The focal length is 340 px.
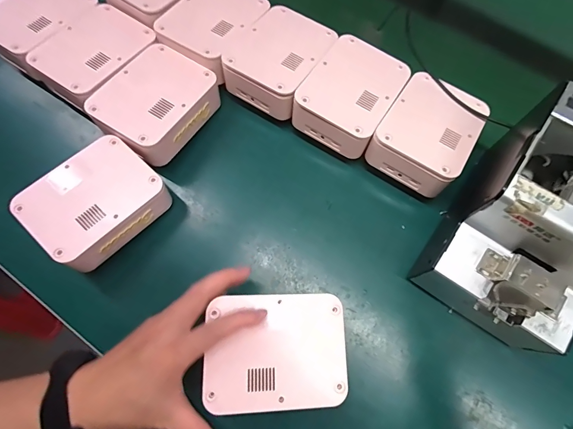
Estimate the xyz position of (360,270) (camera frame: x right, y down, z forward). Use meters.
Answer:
(0.084, 0.064, 0.380)

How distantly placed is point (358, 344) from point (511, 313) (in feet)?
0.481

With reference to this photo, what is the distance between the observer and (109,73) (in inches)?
15.96

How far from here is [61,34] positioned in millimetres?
426

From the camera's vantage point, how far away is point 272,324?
1.003 ft

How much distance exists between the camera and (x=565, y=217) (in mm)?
237

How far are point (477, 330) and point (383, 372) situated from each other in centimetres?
11.2

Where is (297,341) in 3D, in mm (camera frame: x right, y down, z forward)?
(11, 116, 308)

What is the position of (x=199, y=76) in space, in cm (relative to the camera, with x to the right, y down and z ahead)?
(-10.2, -16.3, 40.7)

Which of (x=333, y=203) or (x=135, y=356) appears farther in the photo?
(x=333, y=203)

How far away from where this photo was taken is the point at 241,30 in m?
0.421

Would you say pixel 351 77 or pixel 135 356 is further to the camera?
pixel 351 77

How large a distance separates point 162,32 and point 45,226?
0.839 feet

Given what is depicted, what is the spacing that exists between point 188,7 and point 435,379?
515mm

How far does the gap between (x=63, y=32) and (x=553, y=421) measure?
69.3 centimetres

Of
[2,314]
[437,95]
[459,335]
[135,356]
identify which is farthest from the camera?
[2,314]

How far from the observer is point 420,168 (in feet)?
1.154

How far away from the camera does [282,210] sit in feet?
1.331

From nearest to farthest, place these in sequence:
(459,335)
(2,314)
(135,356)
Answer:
(135,356)
(459,335)
(2,314)

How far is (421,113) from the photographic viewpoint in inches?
14.79

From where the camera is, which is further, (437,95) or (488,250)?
(437,95)

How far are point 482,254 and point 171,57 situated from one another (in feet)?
1.333

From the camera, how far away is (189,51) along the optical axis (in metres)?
0.411
